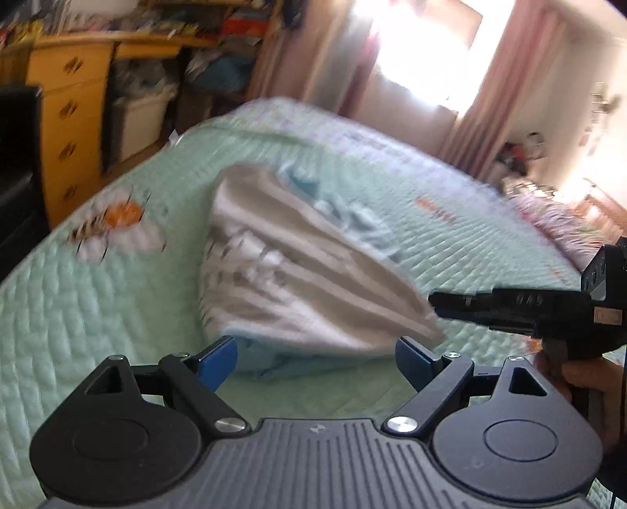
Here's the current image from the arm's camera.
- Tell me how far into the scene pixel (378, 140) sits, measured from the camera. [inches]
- about 43.7 inches
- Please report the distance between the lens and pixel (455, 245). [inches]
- about 22.0 inches
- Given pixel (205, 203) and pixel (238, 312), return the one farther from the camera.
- pixel (205, 203)
